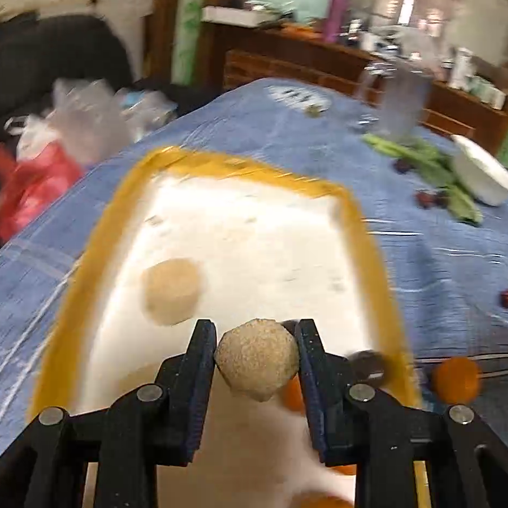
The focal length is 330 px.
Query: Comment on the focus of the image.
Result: Sharp at the gripper, blurry in the background.
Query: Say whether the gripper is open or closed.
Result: The gripper is partly open, with its two fingers closed around a pale round object.
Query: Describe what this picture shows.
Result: A black two-fingered gripper holds a rough, pale round object above a white tray with a yellow rim, on a table covered in blue denim-like cloth with other items around it.
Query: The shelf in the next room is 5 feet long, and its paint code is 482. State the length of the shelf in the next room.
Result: The shelf in the next room is 5 feet long.
Query: In this image, is the pale rough round fruit at (256, 358) narrower than 1.8 in? Return a boolean.
Result: True
Query: What's the distance between the dark plum at (369, 363) and the yellow-rimmed white tray at (236, 165) (inches)? A rough figure will do.
Result: 8 in.
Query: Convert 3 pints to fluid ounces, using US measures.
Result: 3 US pints is 48 US fluid ounces.
